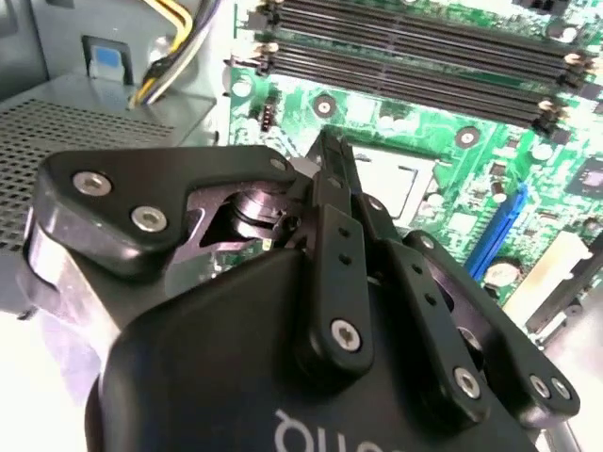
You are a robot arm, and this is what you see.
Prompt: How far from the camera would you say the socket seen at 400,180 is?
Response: Roughly 8.1 in.

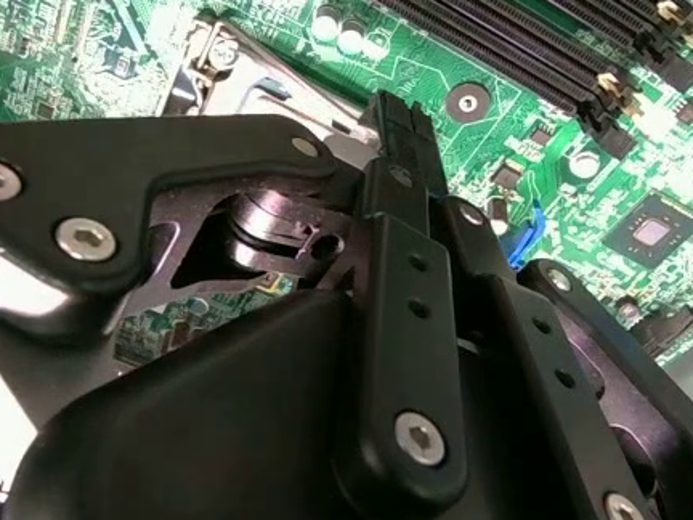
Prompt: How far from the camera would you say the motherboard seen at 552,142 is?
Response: Roughly 7.1 in.

